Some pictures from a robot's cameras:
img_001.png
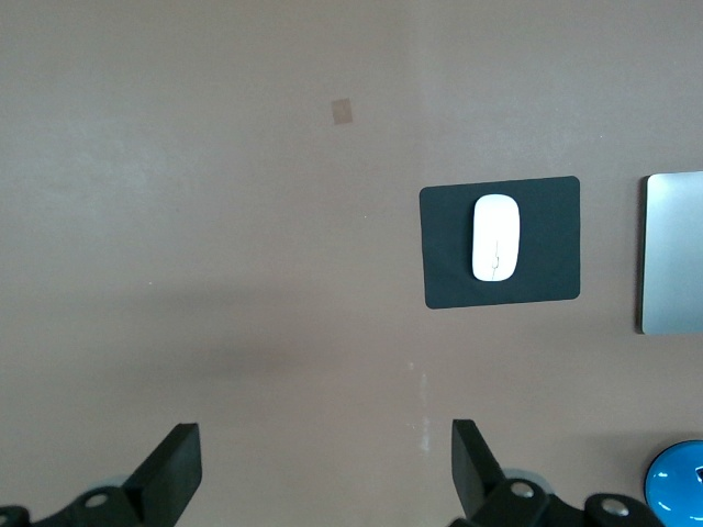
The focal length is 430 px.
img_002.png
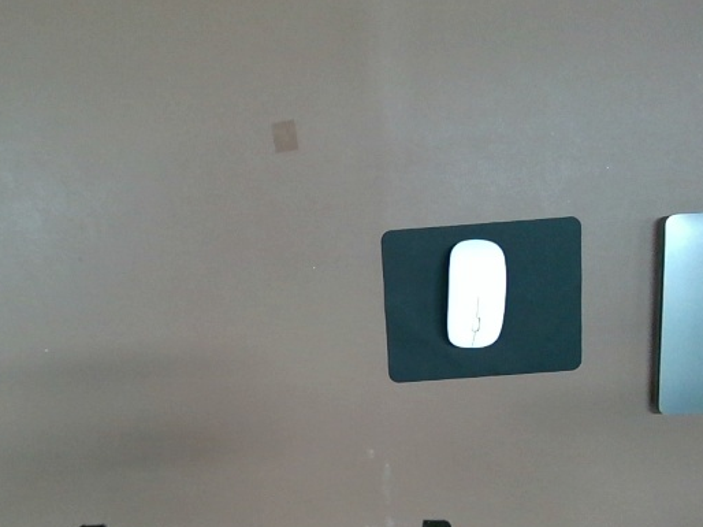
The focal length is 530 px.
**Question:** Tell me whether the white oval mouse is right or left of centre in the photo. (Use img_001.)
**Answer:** right

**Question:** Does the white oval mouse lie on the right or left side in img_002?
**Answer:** right

